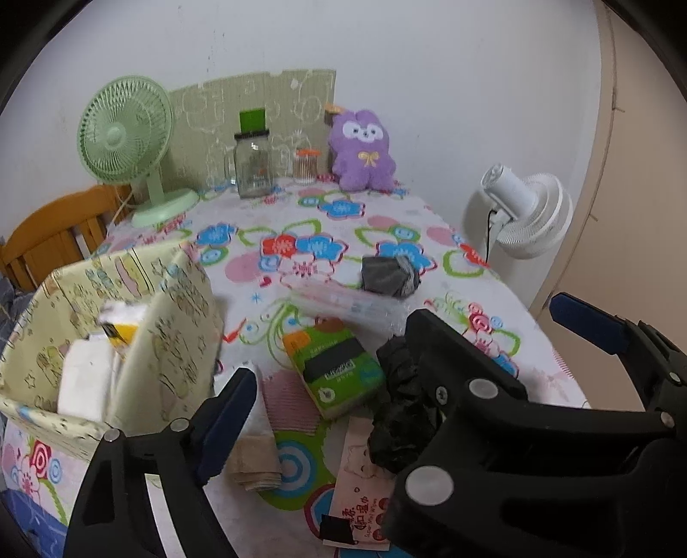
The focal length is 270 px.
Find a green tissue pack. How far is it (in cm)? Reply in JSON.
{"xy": [339, 374], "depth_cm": 17.8}
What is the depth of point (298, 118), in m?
0.52
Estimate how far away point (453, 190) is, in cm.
72.2
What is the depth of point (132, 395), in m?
0.08
